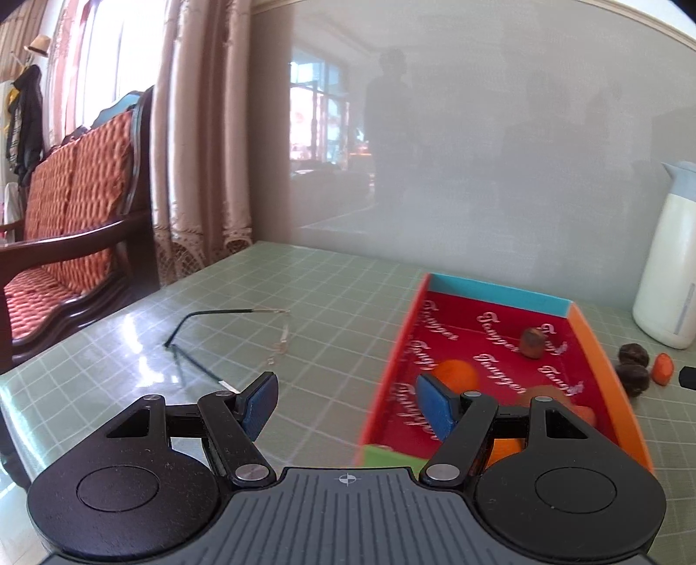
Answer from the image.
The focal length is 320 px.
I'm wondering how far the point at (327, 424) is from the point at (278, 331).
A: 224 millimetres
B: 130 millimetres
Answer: B: 130 millimetres
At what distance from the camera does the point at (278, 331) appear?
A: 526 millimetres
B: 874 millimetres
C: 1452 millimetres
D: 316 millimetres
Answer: D: 316 millimetres
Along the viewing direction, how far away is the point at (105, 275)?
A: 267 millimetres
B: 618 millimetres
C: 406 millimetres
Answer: B: 618 millimetres
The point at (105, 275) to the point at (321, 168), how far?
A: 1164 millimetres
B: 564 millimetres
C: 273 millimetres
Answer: B: 564 millimetres
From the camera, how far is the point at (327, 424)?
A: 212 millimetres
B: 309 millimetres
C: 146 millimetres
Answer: A: 212 millimetres
